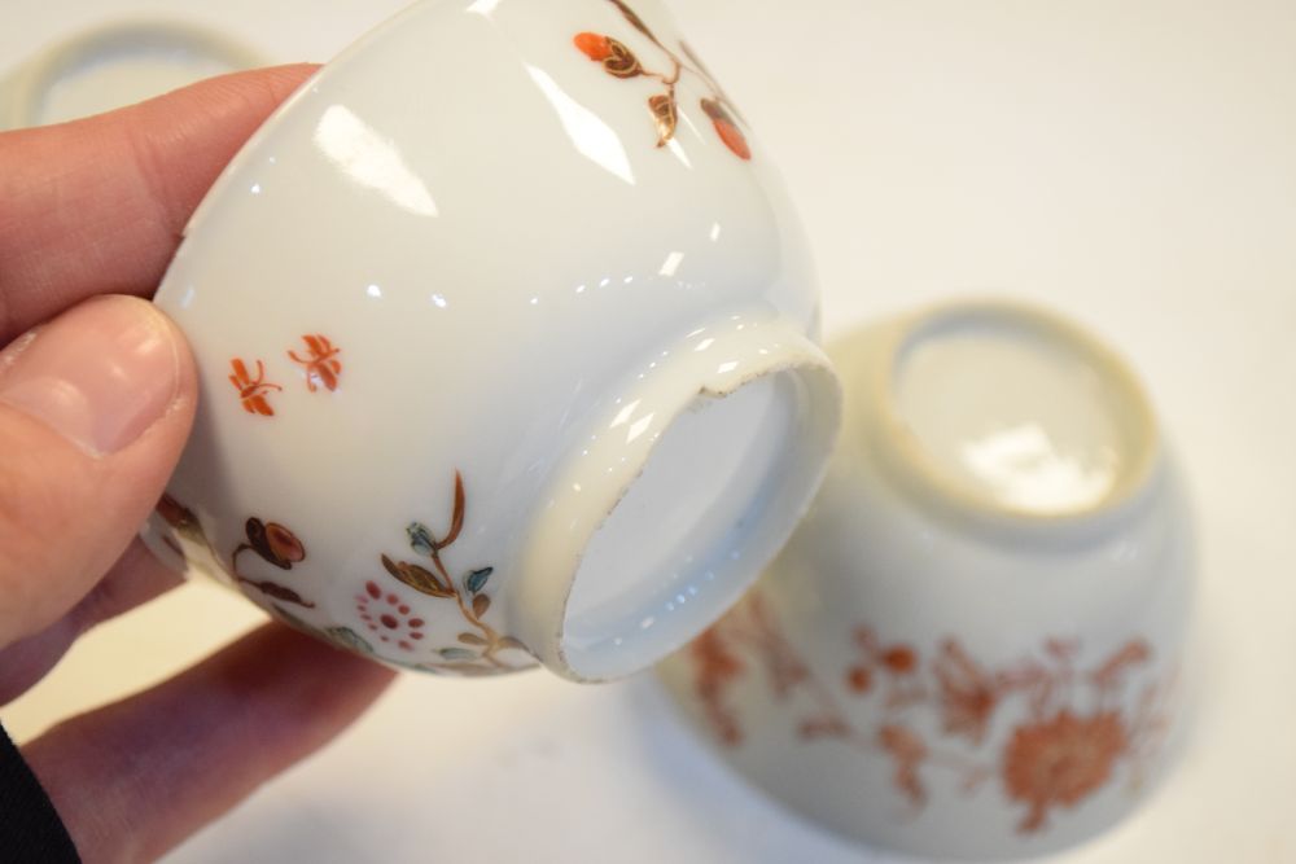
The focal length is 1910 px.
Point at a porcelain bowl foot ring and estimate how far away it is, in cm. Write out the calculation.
Position in the image: (677, 495)
Edges: (547, 663), (804, 337)
Apparent size = √((804 − 547)² + (663 − 337)²) = 415 px
Real size ≈ 3.6 cm
Depth = focal length × real size / apparent size = 1910 × 3.6 / 415 = 16.6 cm
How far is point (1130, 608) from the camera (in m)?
0.194
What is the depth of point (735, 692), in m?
0.210
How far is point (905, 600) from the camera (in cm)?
19.2
